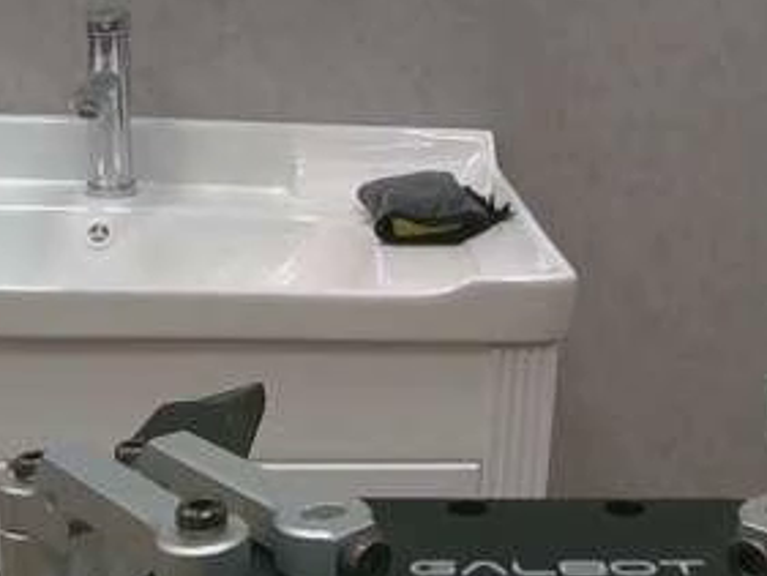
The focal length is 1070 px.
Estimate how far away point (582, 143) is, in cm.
120.4
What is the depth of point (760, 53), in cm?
120.3
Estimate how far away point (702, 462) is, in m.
1.299
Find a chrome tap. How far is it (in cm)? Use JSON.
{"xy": [102, 99], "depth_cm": 102.2}
